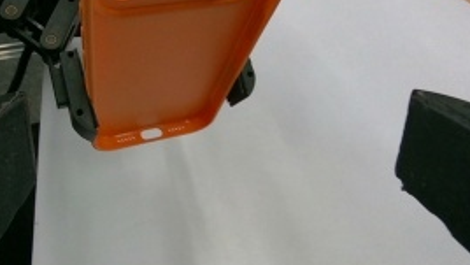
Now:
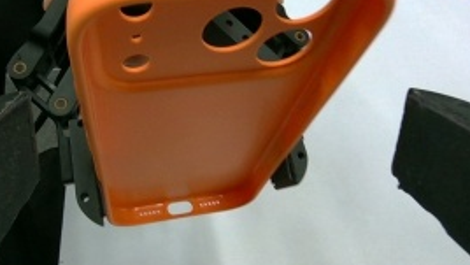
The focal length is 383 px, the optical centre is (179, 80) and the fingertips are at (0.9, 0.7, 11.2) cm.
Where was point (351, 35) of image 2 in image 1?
out of view
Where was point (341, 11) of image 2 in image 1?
out of view
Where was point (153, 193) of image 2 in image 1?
[130, 121]
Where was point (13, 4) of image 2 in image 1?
out of view
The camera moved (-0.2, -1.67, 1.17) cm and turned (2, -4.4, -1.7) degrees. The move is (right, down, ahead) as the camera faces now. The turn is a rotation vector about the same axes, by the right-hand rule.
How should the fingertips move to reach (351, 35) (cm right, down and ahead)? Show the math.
Match in image 1: out of view, so can't triangulate
Estimated depth ≈ 9.8 cm
Right of the camera = (x − centre x) × depth ÷ focal length = (351 − 179) × 9.8 ÷ 383 = 4.4 cm
Down from the camera = (y − centre y) × depth ÷ focal length = (35 − 80) × 9.8 ÷ 383 = -1.2 cm
From the fingertips = (right, down, depth) − fingertips = (4.4, -1.2, 9.8) − (0.9, 0.7, 11.2) = (3.5, -1.9, -1.4) cm
Between the fingers? no
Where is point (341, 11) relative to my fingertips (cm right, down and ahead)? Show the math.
Match in image 1: out of view, so can't triangulate
Estimated depth ≈ 9.6 cm
Right of the camera = (x − centre x) × depth ÷ focal length = (341 − 179) × 9.6 ÷ 383 = 4.1 cm
Down from the camera = (y − centre y) × depth ÷ focal length = (11 − 80) × 9.6 ÷ 383 = -1.7 cm
From the fingertips = (right, down, depth) − fingertips = (4.1, -1.7, 9.6) − (0.9, 0.7, 11.2) = (3.2, -2.4, -1.6) cm
Between the fingers? no
